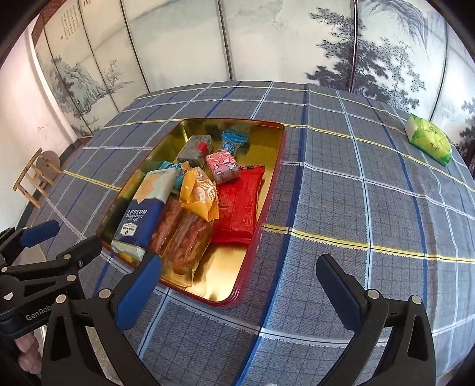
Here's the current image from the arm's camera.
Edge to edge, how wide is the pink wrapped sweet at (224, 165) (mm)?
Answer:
I'd say 34 millimetres.
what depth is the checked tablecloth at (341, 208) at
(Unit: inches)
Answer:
8.0 inches from the camera.
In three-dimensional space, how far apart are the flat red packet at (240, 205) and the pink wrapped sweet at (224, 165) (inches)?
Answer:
2.0 inches or so.
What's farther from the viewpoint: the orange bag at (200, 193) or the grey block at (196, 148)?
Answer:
The farther one is the grey block.
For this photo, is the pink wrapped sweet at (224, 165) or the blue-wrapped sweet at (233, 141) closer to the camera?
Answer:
That would be the pink wrapped sweet.
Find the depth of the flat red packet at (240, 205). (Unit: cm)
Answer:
About 20.6 centimetres.
